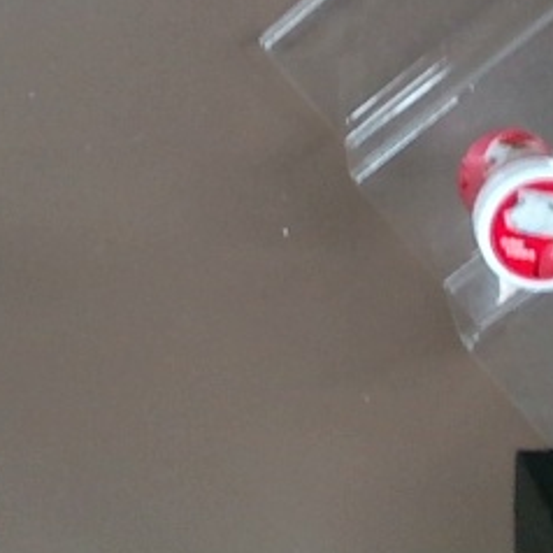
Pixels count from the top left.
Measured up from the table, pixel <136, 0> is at 0 centimeters.
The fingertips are 39 centimeters off the table.
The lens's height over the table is 53 centimeters.
